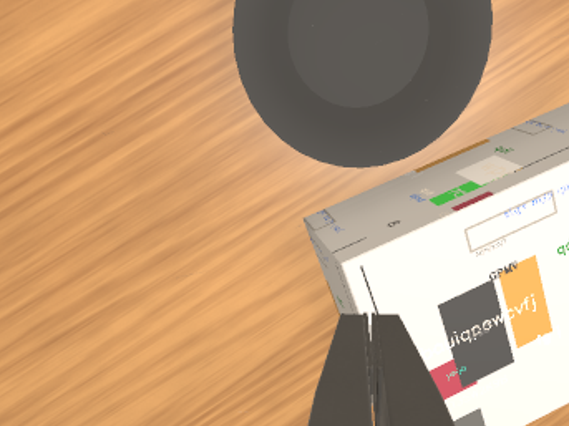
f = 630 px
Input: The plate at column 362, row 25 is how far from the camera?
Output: The camera is 395 mm from the plate at column 362, row 25.
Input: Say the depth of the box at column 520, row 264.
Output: About 381 mm.
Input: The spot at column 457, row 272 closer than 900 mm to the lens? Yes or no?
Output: yes
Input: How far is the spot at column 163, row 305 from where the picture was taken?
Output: Around 426 mm.
